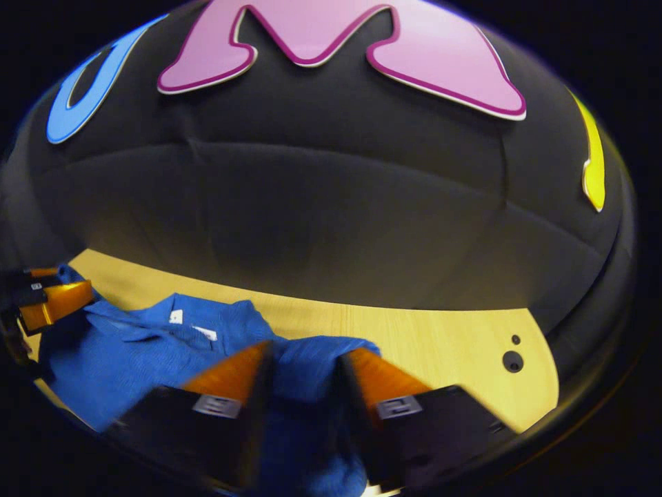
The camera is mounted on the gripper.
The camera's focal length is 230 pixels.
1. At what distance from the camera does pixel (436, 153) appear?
174mm.
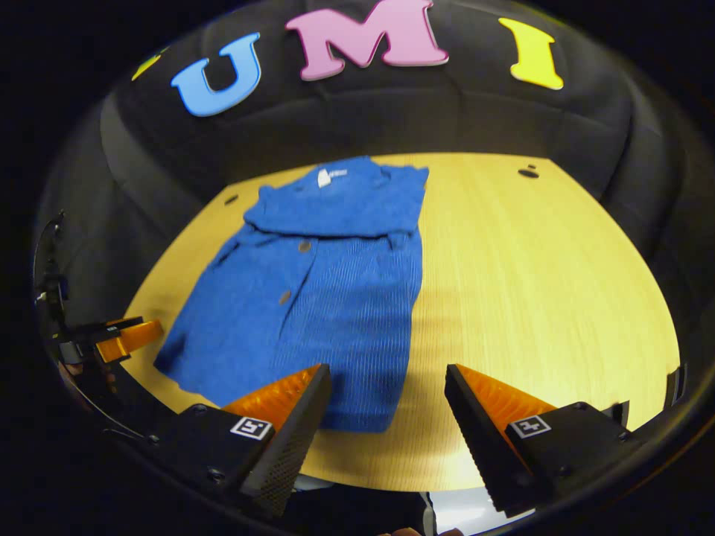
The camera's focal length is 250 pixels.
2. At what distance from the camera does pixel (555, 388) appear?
146mm.
